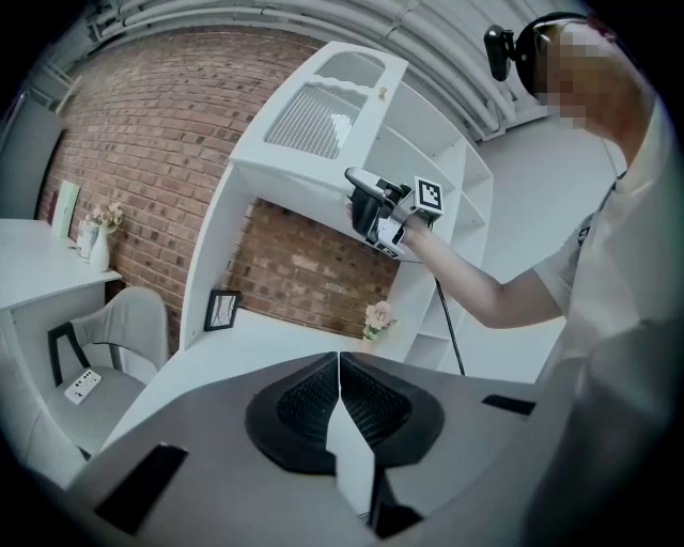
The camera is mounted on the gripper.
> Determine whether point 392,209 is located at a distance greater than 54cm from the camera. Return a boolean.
false
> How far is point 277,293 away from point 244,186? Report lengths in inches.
17.1in
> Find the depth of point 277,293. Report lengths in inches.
26.3in
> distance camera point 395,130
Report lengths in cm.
62.7cm
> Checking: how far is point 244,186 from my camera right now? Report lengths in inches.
15.8in
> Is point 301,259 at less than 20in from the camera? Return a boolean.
false
